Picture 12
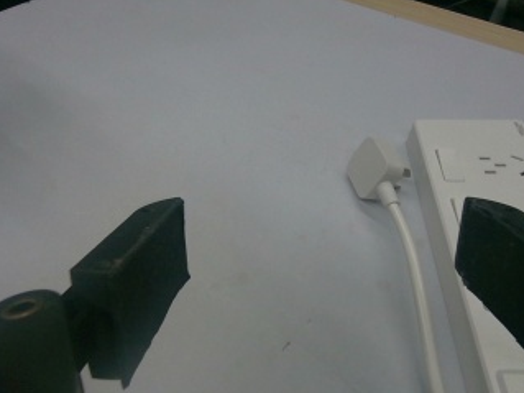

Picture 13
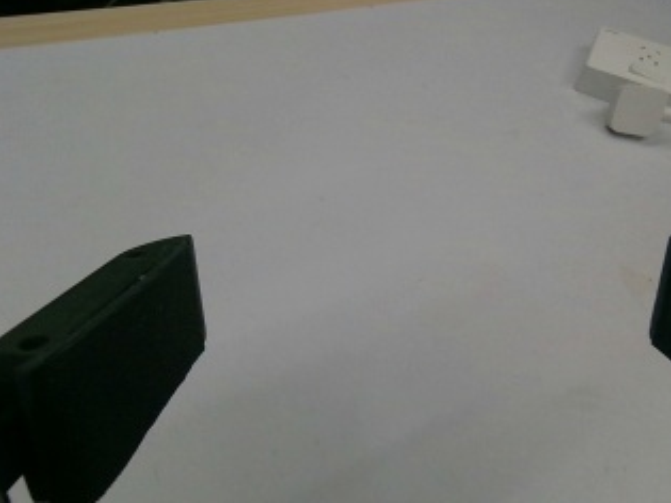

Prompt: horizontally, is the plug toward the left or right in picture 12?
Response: Right.

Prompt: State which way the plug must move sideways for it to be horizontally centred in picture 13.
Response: Left.

